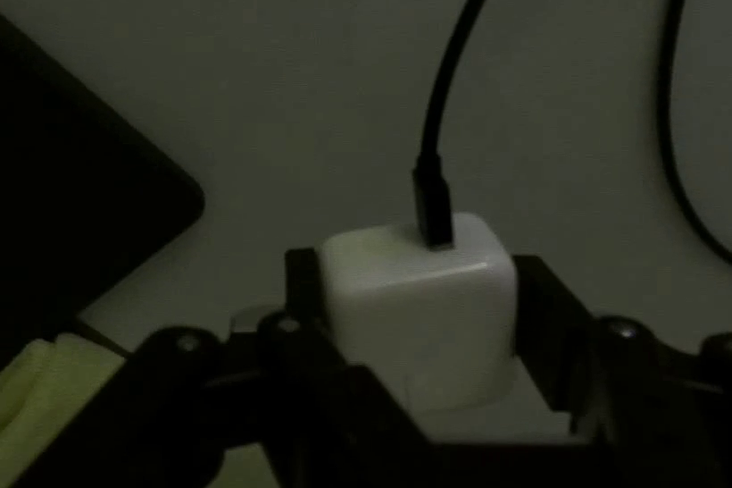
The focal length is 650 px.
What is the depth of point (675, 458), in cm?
8.2
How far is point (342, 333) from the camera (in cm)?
15.1
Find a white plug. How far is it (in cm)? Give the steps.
Position in the image: (420, 302)
Edge pixels: (410, 225), (440, 410)
Size in pixels = √((440 − 410)² + (410 − 225)²) = 187 px
True size ≈ 4.7 cm
Distance = focal length × true size / size in pixels = 650 × 4.7 / 187 = 16.3 cm
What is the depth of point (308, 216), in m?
0.273
